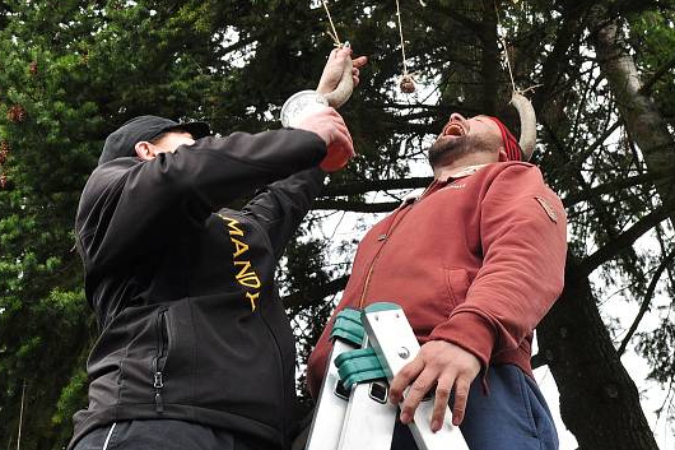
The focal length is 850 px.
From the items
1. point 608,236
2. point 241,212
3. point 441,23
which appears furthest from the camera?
point 608,236

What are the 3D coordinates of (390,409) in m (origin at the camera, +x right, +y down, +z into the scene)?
(0.13, 0.44, 2.06)

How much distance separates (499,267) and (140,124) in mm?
1320

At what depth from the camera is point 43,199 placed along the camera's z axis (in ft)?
18.0

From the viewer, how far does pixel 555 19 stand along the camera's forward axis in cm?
583

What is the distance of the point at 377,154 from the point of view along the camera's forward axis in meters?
7.08

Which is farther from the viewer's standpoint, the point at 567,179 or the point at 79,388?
the point at 567,179

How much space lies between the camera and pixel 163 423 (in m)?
2.12

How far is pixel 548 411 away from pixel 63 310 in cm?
340

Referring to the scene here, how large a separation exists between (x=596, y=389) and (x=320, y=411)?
4663 mm

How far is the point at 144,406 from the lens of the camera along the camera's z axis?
84.3 inches

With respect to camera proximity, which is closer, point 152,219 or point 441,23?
point 152,219

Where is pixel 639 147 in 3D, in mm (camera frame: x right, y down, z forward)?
(2659, -684, 7473)

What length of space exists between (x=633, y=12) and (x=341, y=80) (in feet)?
10.3

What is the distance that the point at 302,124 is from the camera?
100 inches

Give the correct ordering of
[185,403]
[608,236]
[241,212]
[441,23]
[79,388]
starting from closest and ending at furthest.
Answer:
[185,403]
[241,212]
[79,388]
[441,23]
[608,236]

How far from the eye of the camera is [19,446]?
533cm

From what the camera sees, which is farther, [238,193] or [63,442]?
[63,442]

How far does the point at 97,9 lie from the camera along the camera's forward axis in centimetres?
649

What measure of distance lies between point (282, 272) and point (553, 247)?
5041mm

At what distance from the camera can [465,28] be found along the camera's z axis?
594 cm

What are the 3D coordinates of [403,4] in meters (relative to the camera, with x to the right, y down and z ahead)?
(0.42, -1.41, 5.39)

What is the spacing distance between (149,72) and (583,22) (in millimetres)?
3062
